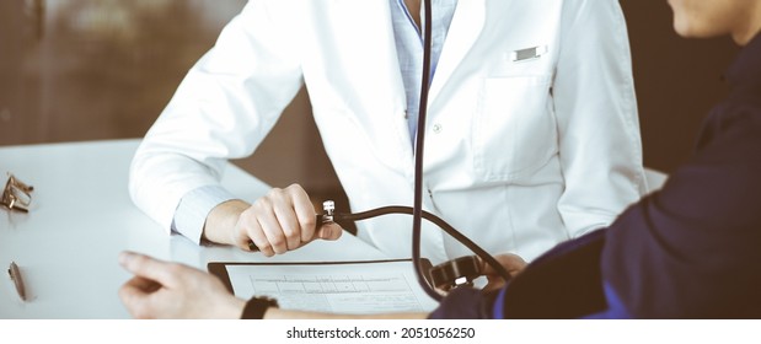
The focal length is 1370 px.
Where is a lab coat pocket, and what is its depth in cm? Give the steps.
Position in the image: (513, 128)
Edges: (499, 181), (526, 76)
Size in pixels = sqrt((526 - 499)^2 + (181 - 76)^2) = 108 px
Physical size: about 14.1 cm
Depth = focal length * physical size / size in pixels = 1370 * 14.1 / 108 = 178.9 cm
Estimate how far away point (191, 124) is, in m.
1.833
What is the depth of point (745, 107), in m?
1.154
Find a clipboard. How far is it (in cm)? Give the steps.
Position in the image: (330, 284)
Edges: (209, 272), (435, 301)
Size in pixels = sqrt((435 - 209)^2 + (301 - 272)^2) = 228 px
Physical size: about 24.8 cm
Depth = focal length * physical size / size in pixels = 1370 * 24.8 / 228 = 149.0 cm
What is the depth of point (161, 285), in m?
1.403
